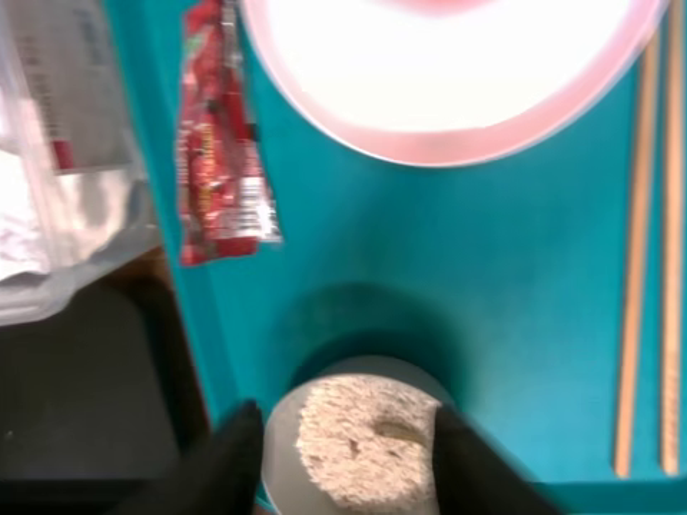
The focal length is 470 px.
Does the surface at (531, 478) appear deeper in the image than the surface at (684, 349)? Yes.
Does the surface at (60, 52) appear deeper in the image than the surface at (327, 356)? No.
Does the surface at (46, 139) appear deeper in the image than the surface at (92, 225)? No.
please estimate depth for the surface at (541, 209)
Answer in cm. 23.3
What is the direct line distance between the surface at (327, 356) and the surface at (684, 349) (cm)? 19.1
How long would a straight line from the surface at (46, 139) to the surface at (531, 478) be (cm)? 30.4
